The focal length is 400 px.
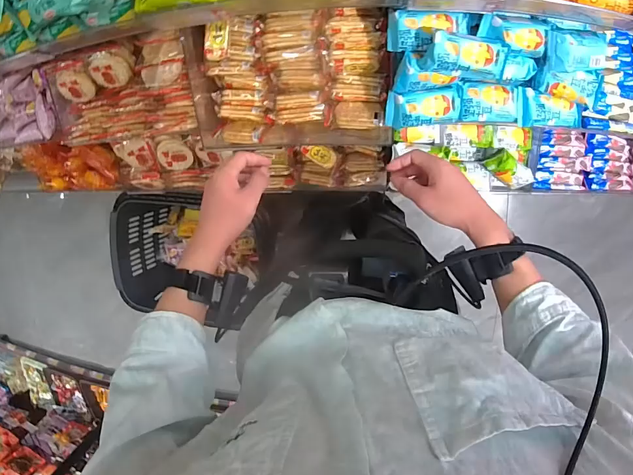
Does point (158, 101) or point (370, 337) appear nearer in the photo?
point (370, 337)

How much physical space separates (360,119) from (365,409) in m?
0.438

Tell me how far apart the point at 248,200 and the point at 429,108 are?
0.265 metres

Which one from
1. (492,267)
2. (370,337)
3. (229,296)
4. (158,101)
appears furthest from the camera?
(158,101)

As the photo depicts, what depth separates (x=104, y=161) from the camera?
0.792 metres

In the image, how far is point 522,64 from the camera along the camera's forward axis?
450 mm

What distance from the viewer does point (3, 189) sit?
0.998 meters

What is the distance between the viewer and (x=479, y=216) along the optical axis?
0.439m

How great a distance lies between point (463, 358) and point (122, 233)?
1125 millimetres

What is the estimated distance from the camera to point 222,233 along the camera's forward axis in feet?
1.544

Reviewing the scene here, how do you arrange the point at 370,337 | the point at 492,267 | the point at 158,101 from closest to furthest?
the point at 370,337 < the point at 492,267 < the point at 158,101

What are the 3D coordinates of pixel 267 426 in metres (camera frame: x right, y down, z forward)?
(-0.041, 0.160, 0.312)

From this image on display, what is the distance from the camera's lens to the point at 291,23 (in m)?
0.528

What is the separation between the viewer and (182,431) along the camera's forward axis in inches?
14.83

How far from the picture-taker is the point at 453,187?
458mm

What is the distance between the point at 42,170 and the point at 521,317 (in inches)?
40.77

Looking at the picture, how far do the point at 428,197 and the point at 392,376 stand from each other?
236mm

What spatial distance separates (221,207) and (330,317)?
18.8cm

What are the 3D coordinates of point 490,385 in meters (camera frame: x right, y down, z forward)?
(0.131, 0.115, 0.271)

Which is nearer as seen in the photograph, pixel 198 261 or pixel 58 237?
pixel 198 261

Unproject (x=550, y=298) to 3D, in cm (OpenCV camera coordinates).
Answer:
(25.4, 7.1, 38.2)

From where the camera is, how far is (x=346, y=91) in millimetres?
582

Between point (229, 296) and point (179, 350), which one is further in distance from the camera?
point (229, 296)
